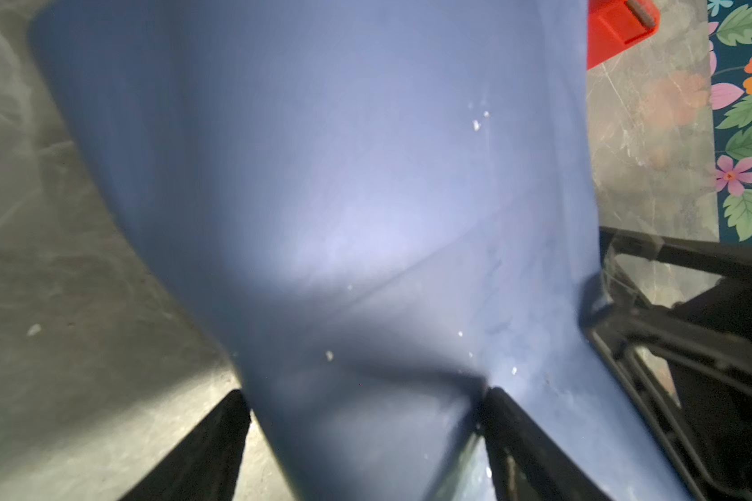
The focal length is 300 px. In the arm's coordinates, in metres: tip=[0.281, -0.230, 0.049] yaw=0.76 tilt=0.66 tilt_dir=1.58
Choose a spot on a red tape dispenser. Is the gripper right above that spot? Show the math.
Red tape dispenser: pixel (621, 9)
Going straight down, the gripper lands at: (364, 408)
Error right in the picture ≈ 0.154 m
Error up in the picture ≈ 0.164 m
Picture right, in the arm's axes = (cos(yaw), sin(yaw)) = (cos(0.76), sin(0.76)) = (0.725, 0.689)
Picture up, in the arm's axes = (-sin(yaw), cos(yaw)) = (-0.689, 0.725)
Move = error right · picture right + error up · picture up = 0.154 · (0.725, 0.689) + 0.164 · (-0.689, 0.725) = (-0.001, 0.225) m
Target = tip + move = (0.281, -0.230) + (-0.001, 0.225) = (0.280, -0.005) m
Length of the move = √((-0.001)² + 0.225²) = 0.225 m
Lined up (within 0.02 m)? 0.225 ≥ 0.02, so no
